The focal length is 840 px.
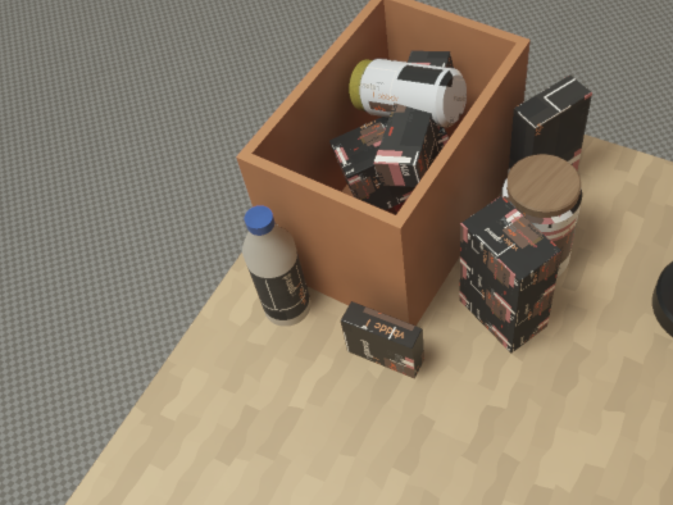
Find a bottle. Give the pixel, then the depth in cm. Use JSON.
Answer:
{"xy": [274, 268], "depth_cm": 92.9}

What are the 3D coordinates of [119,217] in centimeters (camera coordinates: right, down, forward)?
(-51.2, -8.3, 204.8)

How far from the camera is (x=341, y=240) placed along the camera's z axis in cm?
91.4

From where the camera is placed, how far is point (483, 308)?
3.177 ft

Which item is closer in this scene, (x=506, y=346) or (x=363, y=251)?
(x=363, y=251)

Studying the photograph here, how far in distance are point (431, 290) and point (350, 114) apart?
0.811ft

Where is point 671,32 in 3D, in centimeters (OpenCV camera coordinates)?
(89.2, -58.9, 219.3)

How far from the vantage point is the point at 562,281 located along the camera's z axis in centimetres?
102.2

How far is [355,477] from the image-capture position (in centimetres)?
91.6

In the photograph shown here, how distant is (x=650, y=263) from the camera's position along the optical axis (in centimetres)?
102.1

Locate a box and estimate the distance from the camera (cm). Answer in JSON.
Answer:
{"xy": [383, 339], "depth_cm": 92.4}

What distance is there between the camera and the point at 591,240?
3.447ft

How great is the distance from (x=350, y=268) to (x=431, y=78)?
232 millimetres

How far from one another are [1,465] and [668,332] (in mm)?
1342

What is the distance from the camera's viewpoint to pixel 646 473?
2.875 ft

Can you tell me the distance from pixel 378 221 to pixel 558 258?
0.20 m

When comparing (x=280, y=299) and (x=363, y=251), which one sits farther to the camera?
(x=280, y=299)

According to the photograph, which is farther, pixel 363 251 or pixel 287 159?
pixel 287 159

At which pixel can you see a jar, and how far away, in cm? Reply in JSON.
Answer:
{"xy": [408, 89], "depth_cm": 95.4}

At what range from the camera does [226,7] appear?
2.44m
